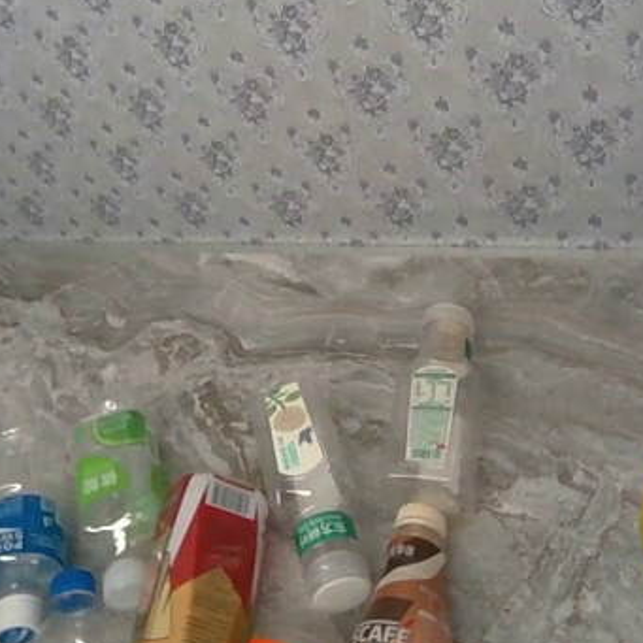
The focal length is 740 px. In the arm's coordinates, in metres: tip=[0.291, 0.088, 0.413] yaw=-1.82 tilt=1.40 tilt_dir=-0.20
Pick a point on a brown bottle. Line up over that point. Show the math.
Brown bottle: at (404, 632)
Spot straight below the gripper: below the picture
Gap right in the picture ≈ -0.026 m
Gap up in the picture ≈ 0.138 m
Picture right, in the arm's axes = (cos(yaw), sin(yaw)) = (cos(-1.82), sin(-1.82)) = (-0.247, -0.969)
Picture up, in the arm's axes = (-sin(yaw), cos(yaw)) = (0.969, -0.247)
Move = gap right × picture right + gap up × picture up = -0.026 × (-0.247, -0.969) + 0.138 × (0.969, -0.247) = (0.140, -0.009) m
Target = tip + move = (0.291, 0.088) + (0.140, -0.009) = (0.431, 0.079) m
Distance to move = √(0.140² + (-0.009)²) = 0.140 m
Lined up to begin with (within 0.02 m)? 0.140 ≥ 0.02, so no
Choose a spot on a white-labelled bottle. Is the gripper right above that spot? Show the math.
White-labelled bottle: at (302, 466)
Spot straight below the gripper: below the picture
Gap right in the picture ≈ -0.076 m
Gap up in the picture ≈ 0.249 m
Picture right, in the arm's axes = (cos(yaw), sin(yaw)) = (cos(-1.82), sin(-1.82)) = (-0.247, -0.969)
Picture up, in the arm's axes = (-sin(yaw), cos(yaw)) = (0.969, -0.247)
Move = gap right × picture right + gap up × picture up = -0.076 × (-0.247, -0.969) + 0.249 × (0.969, -0.247) = (0.260, 0.012) m
Target = tip + move = (0.291, 0.088) + (0.260, 0.012) = (0.551, 0.100) m
Distance to move = √(0.260² + 0.012²) = 0.260 m
Lined up (within 0.02 m)? 0.260 ≥ 0.02, so no
